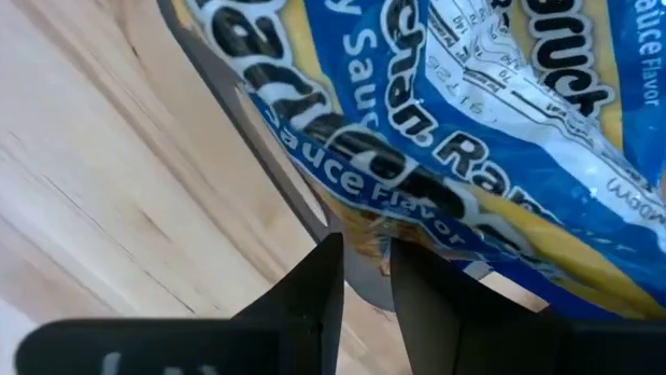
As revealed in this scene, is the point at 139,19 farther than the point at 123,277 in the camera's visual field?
No

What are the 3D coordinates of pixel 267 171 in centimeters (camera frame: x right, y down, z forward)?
(-3.3, -0.8, 17.8)

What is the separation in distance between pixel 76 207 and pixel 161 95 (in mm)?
69

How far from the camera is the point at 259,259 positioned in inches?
7.61

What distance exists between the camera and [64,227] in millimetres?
169

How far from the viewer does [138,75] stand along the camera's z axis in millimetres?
153

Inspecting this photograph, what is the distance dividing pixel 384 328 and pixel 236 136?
0.499 ft

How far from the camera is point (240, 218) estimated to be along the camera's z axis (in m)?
0.18

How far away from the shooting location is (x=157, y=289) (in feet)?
0.62

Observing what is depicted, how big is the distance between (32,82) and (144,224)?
76 millimetres

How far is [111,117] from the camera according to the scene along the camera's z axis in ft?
0.51

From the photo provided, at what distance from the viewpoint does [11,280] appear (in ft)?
0.57

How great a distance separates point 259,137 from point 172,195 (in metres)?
0.05

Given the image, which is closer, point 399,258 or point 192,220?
point 399,258

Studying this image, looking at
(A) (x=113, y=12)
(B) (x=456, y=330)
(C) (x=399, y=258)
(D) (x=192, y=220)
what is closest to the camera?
(B) (x=456, y=330)

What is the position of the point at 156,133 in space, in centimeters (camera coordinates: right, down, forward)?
(-8.2, -2.5, 16.2)

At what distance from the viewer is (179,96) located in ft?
0.52

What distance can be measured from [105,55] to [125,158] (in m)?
0.04

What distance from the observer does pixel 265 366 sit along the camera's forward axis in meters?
0.04

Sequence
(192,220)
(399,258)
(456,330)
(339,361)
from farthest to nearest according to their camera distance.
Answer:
(339,361) → (192,220) → (399,258) → (456,330)

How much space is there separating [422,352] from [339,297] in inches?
0.92

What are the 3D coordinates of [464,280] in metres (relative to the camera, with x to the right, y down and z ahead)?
(0.027, 0.019, 0.073)
